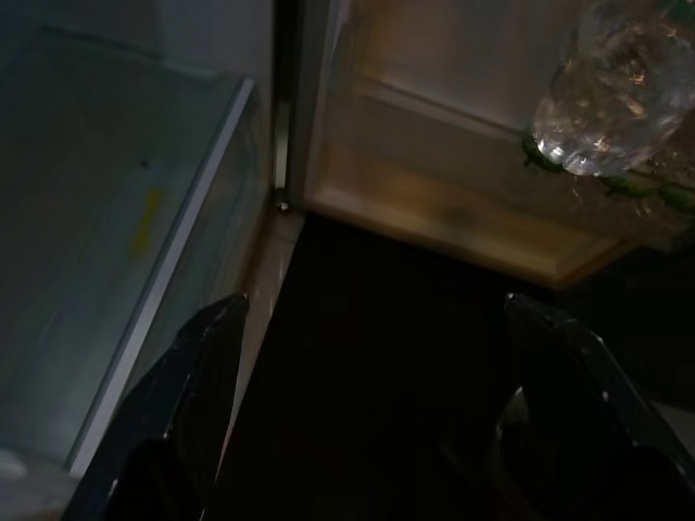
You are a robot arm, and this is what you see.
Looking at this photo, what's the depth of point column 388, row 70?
49.6 centimetres
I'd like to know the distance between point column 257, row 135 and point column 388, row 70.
22.9 centimetres
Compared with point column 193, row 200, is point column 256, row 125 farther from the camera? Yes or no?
Yes
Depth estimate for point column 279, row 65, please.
54.0 centimetres
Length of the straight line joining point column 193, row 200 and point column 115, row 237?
16.2 centimetres
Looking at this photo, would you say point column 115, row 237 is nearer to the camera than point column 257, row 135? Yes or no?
Yes
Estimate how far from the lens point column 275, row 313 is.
72.3 centimetres
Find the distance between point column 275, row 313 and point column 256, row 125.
29.8 centimetres
